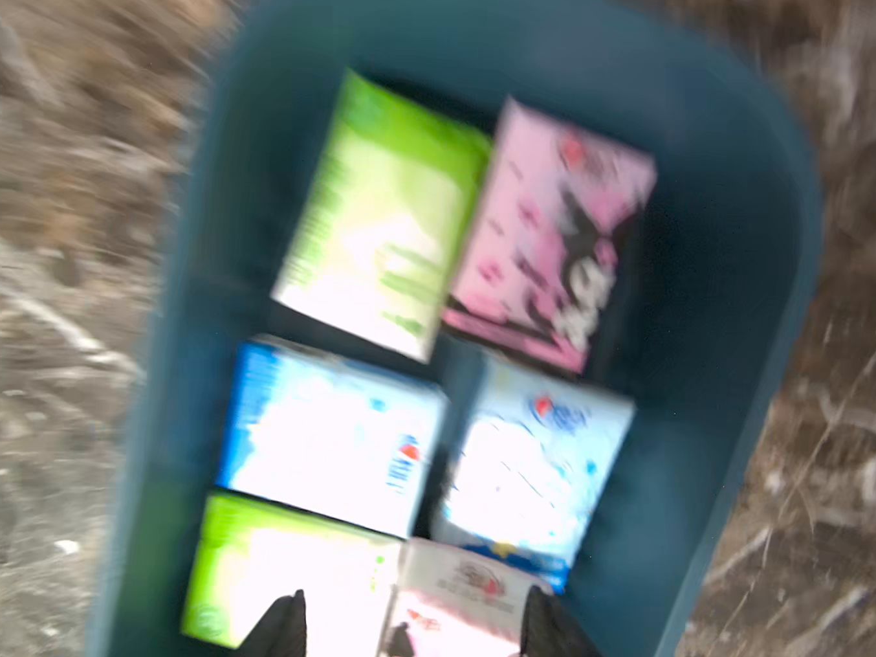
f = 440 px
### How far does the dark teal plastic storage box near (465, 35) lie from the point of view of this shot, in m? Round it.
Roughly 0.12 m from the viewpoint.

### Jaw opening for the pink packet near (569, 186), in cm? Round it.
Maybe 5 cm.

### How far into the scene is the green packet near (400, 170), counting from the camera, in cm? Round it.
It's about 14 cm away.

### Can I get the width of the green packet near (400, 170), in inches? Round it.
Best guess: 2 in.

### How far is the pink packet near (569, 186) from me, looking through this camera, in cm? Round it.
The pink packet near (569, 186) sits about 14 cm away.

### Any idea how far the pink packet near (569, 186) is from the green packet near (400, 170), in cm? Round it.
My estimate is 5 cm.

